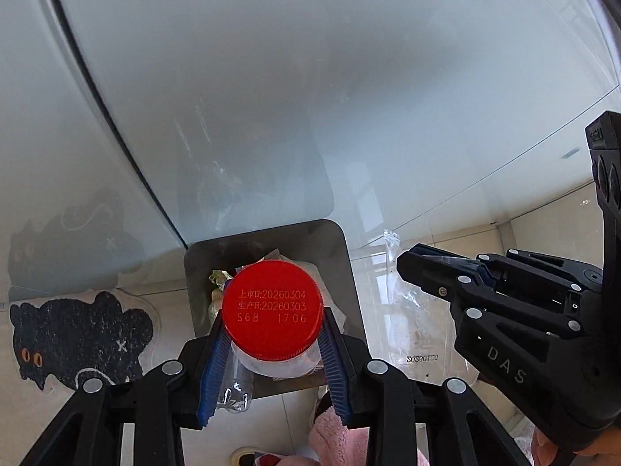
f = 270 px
Query: When you look at this photo, can you tell me which of the two, the open trash bin seen at 339,272 or the pale cabinet doors seen at 231,95, is positioned farther away from the camera that took it?
Result: the open trash bin
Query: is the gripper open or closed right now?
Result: partly open, closed around something
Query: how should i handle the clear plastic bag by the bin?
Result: pinch it gently, since it's thin and floppy
Query: How wide is the red cap seen at 273,309, for grasping purposes in inches?
Result: about 1.4 in
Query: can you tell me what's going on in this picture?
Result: a black gripper is holding an item with a round red top over a dark bin with trash in it, next to glossy pale panels and a black cat-shaped mat on a tiled floor.
